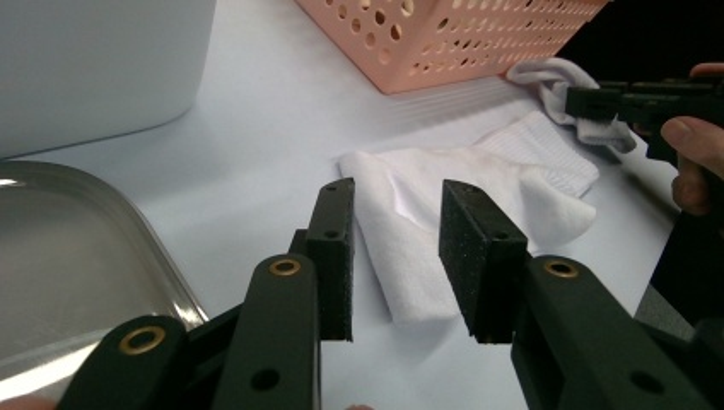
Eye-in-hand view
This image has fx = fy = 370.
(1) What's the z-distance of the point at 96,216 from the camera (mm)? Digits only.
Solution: 121
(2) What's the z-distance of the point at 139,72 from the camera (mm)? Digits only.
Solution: 127
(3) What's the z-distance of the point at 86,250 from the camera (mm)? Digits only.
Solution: 114
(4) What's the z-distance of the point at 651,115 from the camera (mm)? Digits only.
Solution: 266
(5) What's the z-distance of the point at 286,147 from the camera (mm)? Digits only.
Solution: 180
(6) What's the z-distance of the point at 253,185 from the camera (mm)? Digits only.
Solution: 159
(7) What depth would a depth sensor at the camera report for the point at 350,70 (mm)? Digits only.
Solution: 246
